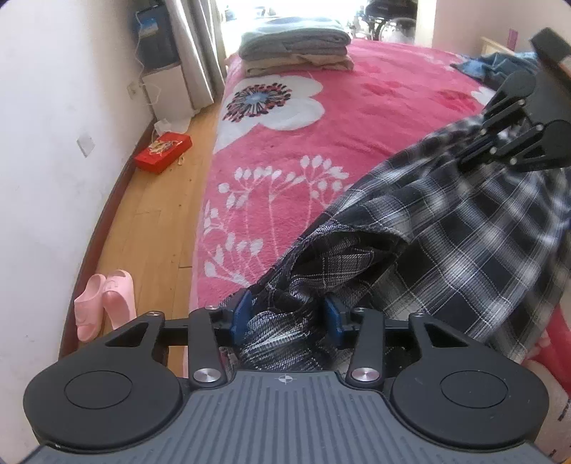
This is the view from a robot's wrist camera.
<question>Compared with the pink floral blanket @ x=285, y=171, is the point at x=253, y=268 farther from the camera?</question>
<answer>No</answer>
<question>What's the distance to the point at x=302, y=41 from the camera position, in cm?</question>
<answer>About 43.2 centimetres from the camera.</answer>
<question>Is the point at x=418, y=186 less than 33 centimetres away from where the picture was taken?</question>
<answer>Yes</answer>
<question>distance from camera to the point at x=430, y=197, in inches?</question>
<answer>8.1 inches or so.</answer>
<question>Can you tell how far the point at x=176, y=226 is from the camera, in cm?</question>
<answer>It's 87.6 centimetres away.</answer>
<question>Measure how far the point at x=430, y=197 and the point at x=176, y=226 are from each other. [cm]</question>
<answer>About 83.9 centimetres, straight-line.</answer>
